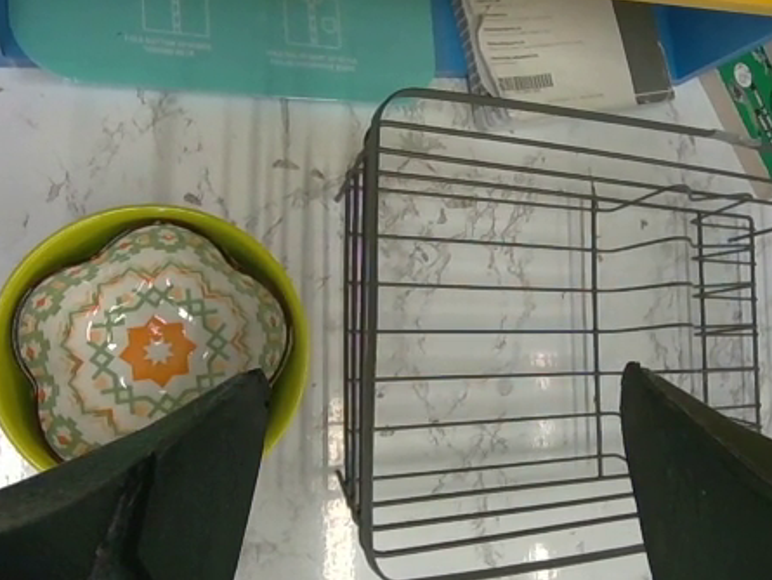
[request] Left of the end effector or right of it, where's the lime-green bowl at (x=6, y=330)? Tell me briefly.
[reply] Left, as far as I can tell.
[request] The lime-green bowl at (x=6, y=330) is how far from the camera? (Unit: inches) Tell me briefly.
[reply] Close to 9.7 in.
